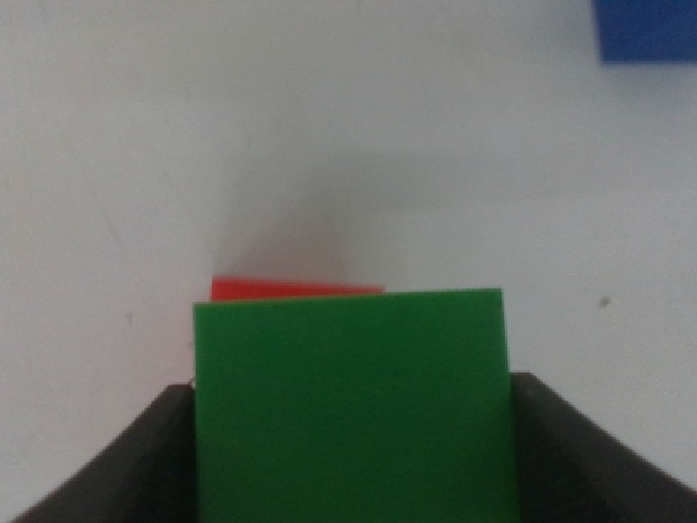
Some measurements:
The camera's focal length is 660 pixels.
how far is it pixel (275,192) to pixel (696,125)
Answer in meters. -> It's about 0.17 m.
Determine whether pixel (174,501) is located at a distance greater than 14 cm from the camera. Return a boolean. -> False
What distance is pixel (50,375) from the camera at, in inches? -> It's about 9 in away.
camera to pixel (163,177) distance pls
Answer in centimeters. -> Estimated at 23 cm.
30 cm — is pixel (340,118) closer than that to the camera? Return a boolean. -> True
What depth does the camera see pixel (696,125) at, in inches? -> That's 10 in.
